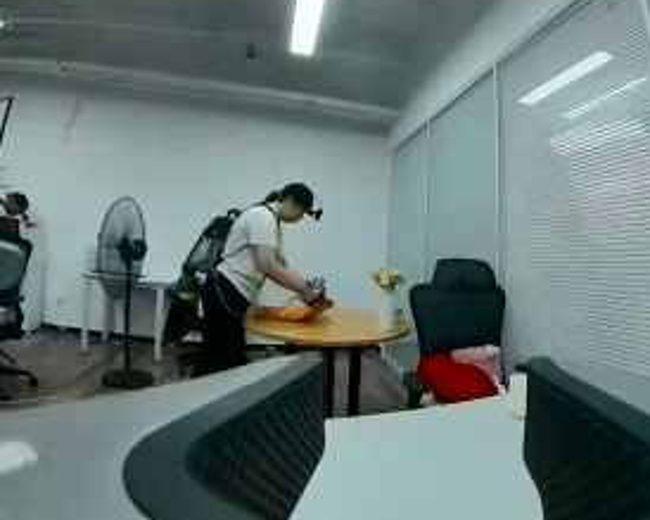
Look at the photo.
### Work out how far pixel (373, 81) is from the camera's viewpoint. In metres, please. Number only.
3.92

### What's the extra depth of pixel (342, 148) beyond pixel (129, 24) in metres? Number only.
1.18

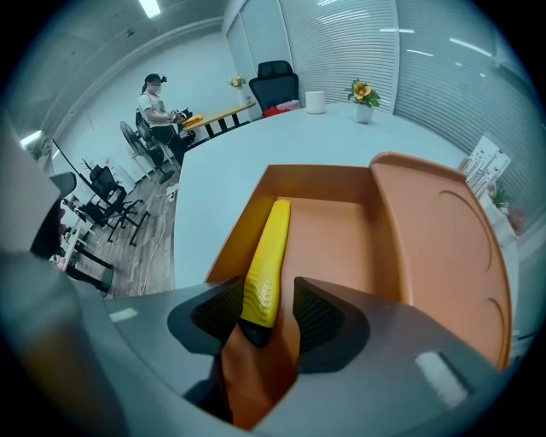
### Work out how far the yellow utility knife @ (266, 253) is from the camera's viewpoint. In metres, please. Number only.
0.13

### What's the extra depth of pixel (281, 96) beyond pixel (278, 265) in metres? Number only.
0.90

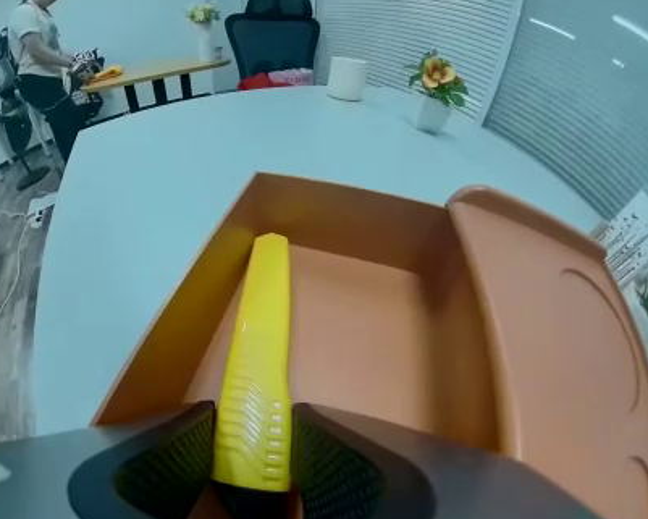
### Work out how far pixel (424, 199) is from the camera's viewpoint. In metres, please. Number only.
0.27

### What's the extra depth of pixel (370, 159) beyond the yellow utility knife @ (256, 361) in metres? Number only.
0.22

